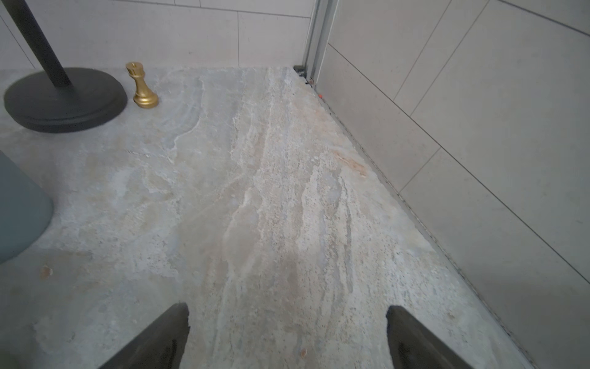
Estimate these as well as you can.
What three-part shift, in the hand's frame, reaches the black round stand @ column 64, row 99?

267 mm left, 72 mm up and 201 mm forward from the fingertips.

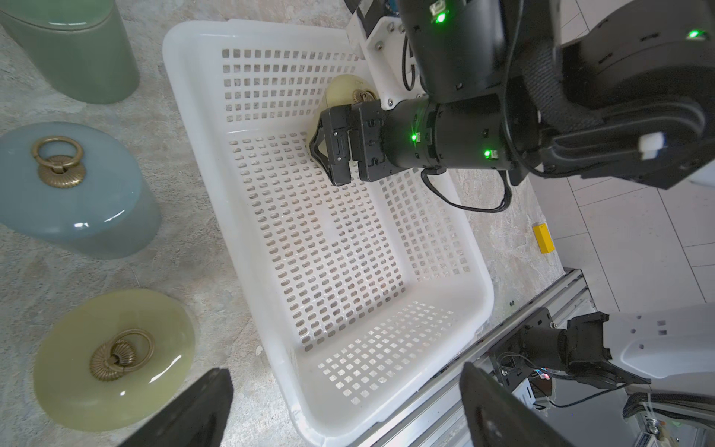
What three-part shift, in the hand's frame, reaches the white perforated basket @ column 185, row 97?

128 mm left, 87 mm up and 156 mm forward from the fingertips.

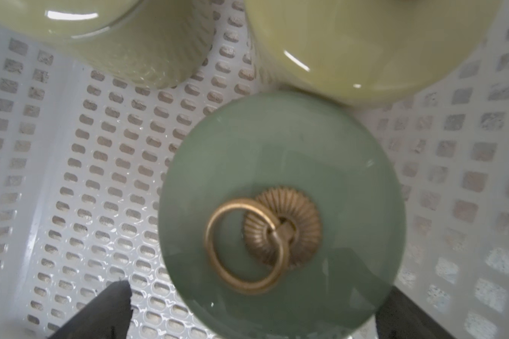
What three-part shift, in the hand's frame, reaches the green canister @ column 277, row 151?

7 mm right, 51 mm up and 8 mm forward from the fingertips.

